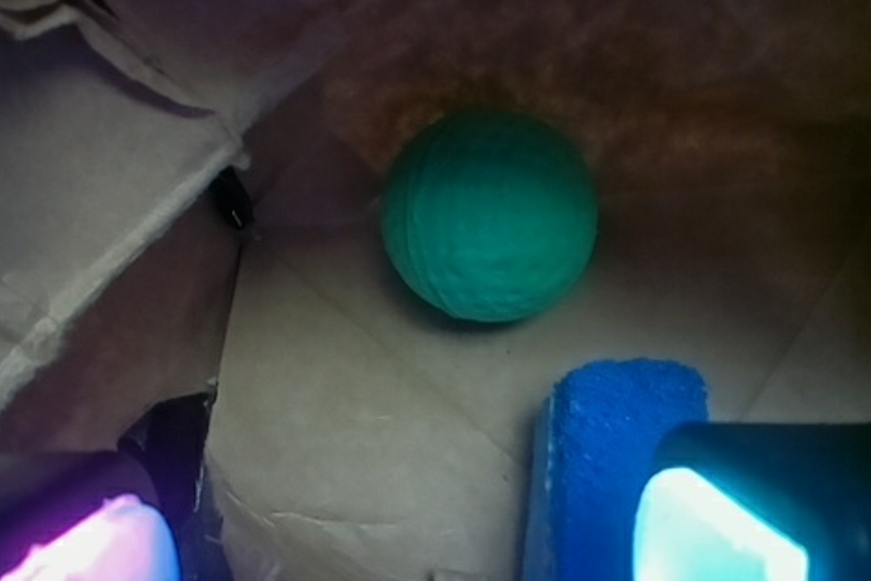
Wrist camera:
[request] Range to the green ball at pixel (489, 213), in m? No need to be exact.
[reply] That's 0.10 meters.
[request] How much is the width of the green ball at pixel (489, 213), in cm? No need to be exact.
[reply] I'd say 4 centimeters.
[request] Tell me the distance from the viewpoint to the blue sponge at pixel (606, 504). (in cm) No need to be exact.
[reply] I'd say 8 centimeters.
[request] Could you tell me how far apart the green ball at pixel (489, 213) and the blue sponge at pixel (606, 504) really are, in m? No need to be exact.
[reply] Estimated: 0.05 meters.
